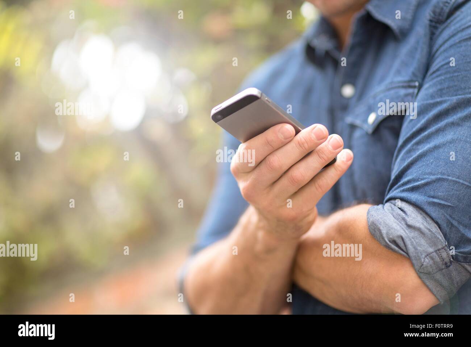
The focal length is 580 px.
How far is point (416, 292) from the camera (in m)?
0.510
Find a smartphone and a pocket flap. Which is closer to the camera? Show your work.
Smartphone: at (251, 115), depth ≈ 50.1 cm
Pocket flap: at (384, 105), depth ≈ 57.8 cm
Compare the depths: 50.1 < 57.8
Closer to the camera: smartphone
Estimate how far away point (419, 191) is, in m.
0.506
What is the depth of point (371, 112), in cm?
59.2
